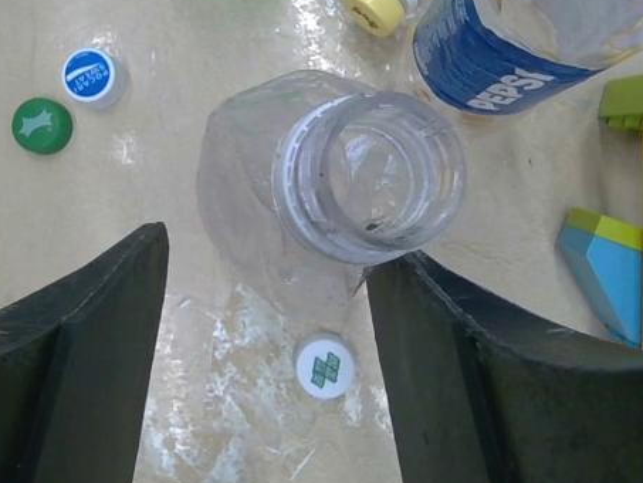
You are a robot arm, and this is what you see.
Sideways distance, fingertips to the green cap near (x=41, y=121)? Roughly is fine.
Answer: Left by 0.12 metres
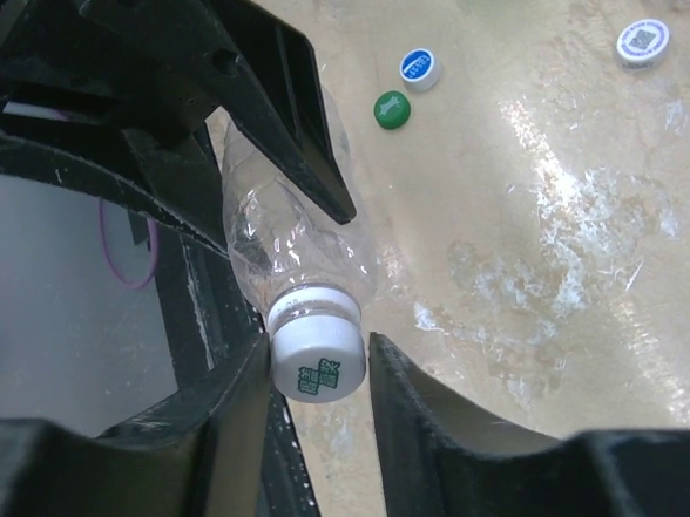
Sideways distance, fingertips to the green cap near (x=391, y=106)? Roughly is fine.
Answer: Right by 0.06 metres
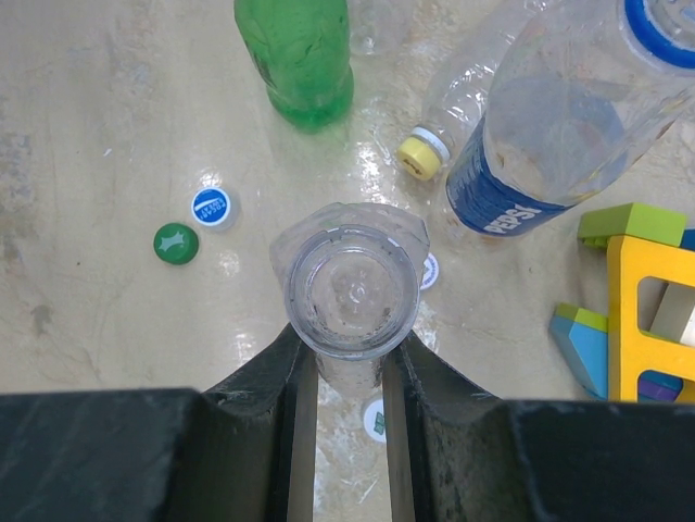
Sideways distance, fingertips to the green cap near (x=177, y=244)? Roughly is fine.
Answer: Left by 0.13 metres
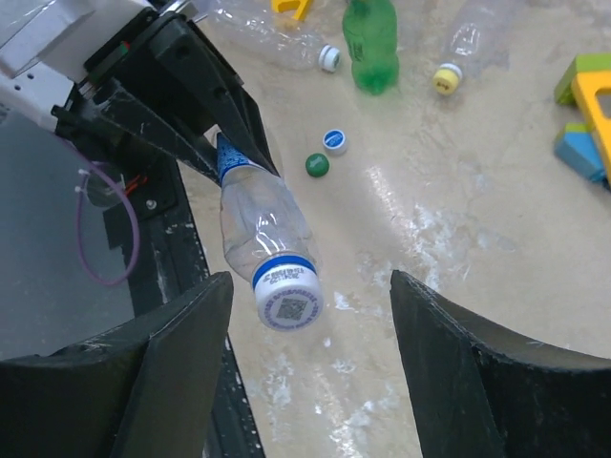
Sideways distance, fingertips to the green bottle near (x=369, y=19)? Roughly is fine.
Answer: Right by 0.06 metres
